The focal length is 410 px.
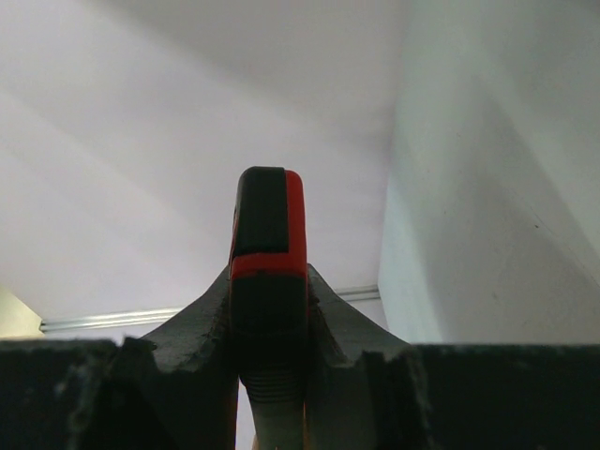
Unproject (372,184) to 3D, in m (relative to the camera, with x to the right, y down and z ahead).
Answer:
(0.141, -0.080, 0.807)

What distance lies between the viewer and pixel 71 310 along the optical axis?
1.040m

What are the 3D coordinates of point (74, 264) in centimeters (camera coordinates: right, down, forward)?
(-52.5, 9.3, 90.0)

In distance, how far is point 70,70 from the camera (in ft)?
1.889

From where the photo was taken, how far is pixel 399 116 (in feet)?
2.151

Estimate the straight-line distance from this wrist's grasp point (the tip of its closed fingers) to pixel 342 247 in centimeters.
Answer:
80.6

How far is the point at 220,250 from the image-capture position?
0.914 meters

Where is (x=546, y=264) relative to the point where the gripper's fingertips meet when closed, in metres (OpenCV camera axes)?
(0.191, 0.011, 0.157)

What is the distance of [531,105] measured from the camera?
0.301m

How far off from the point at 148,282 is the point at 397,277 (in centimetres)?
59.0

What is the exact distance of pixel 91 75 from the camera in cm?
58.6

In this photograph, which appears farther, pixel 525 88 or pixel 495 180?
pixel 495 180

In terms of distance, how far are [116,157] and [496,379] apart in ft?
2.488

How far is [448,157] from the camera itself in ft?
1.550

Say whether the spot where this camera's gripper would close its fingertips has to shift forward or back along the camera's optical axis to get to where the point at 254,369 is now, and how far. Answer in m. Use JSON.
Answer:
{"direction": "back", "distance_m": 0.051}

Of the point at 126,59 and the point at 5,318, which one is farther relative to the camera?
the point at 5,318

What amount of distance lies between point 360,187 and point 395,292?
22.9 centimetres

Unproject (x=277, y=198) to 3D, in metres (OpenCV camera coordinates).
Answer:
(-0.006, -0.007, 0.107)

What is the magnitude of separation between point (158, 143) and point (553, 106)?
587 millimetres

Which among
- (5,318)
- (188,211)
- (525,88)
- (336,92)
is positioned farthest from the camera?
(5,318)

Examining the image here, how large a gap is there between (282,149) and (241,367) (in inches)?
25.66

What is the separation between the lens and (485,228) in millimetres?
398

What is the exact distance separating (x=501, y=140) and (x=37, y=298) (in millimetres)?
1091

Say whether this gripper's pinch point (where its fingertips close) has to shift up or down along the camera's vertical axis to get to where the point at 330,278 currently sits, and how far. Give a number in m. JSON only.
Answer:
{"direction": "down", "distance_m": 0.119}

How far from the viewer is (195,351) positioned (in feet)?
0.241

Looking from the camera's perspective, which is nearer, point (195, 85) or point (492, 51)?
point (492, 51)

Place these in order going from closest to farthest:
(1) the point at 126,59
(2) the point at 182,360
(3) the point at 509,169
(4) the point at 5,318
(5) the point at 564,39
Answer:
(2) the point at 182,360 → (5) the point at 564,39 → (3) the point at 509,169 → (1) the point at 126,59 → (4) the point at 5,318
